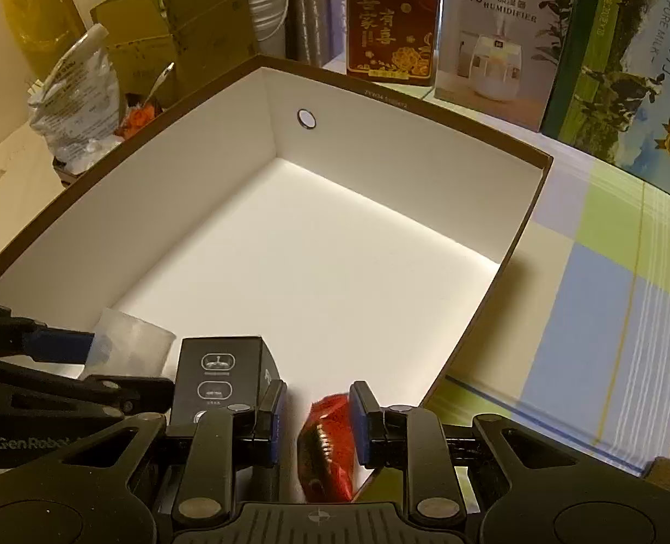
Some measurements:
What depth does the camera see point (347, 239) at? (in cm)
It's about 33.2 cm away.

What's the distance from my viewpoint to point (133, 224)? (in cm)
Depth: 28.4 cm.

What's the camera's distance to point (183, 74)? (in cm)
It's about 88.3 cm away.

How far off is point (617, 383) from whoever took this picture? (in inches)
Point (617, 383) sits about 9.7 in away.

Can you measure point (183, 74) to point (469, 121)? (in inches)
Best guess: 34.9 in.

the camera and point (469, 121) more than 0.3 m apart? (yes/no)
No.

